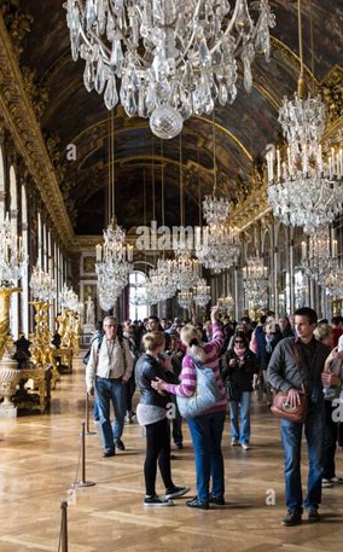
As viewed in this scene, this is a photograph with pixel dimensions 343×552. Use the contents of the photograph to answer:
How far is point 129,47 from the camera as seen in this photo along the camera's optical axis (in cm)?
609

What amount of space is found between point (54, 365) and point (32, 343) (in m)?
3.84

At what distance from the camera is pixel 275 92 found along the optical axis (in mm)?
23001

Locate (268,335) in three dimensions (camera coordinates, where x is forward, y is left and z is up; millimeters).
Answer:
(11703, -1528, -929)

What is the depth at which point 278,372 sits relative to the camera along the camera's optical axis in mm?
5377

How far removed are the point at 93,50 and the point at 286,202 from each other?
5.04m

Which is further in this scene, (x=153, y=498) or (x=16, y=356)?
(x=16, y=356)

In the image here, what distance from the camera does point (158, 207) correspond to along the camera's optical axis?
44936mm

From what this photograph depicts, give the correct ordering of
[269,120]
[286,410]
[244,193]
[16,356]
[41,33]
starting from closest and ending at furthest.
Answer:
[286,410] < [16,356] < [41,33] < [269,120] < [244,193]

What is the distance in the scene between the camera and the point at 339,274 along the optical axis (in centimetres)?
1858

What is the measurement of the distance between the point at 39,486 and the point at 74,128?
75.4ft

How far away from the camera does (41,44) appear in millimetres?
18095

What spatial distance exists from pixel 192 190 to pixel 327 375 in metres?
37.4

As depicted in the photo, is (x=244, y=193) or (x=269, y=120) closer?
(x=269, y=120)

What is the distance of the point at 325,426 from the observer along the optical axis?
5388 millimetres

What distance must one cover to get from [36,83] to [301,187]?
37.4ft

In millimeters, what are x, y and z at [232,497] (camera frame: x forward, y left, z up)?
(6085, -498, -1802)

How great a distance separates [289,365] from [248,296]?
67.0 feet

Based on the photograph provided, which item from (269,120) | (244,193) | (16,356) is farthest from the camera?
(244,193)

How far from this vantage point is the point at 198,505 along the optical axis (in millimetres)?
5729

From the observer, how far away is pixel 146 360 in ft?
20.3

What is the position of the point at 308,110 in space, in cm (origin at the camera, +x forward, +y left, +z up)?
(1011, -187, 225)

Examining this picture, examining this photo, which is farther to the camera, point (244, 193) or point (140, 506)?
point (244, 193)
